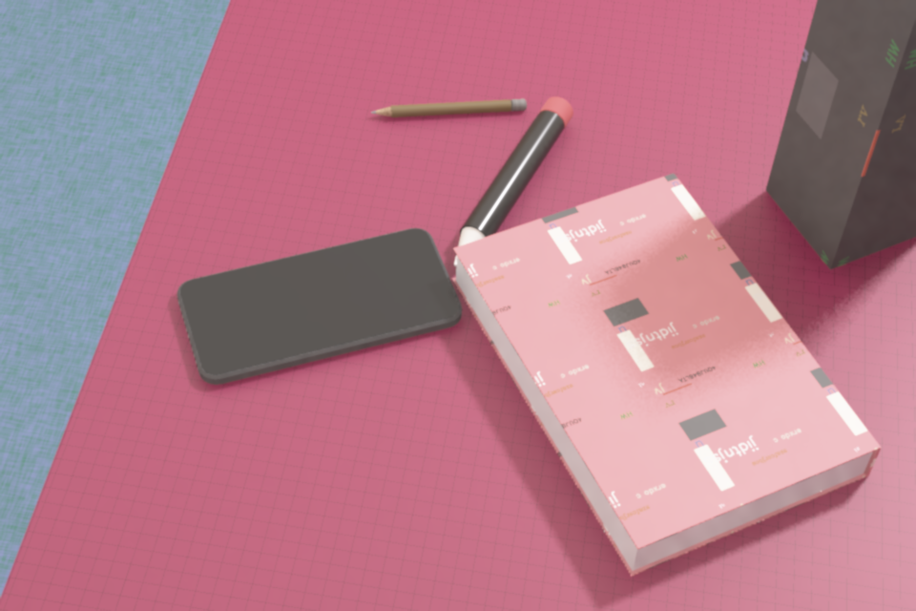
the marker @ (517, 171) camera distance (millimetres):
940
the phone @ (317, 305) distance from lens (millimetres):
885
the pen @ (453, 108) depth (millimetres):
989
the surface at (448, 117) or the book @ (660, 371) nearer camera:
book @ (660, 371)
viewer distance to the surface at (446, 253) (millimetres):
923
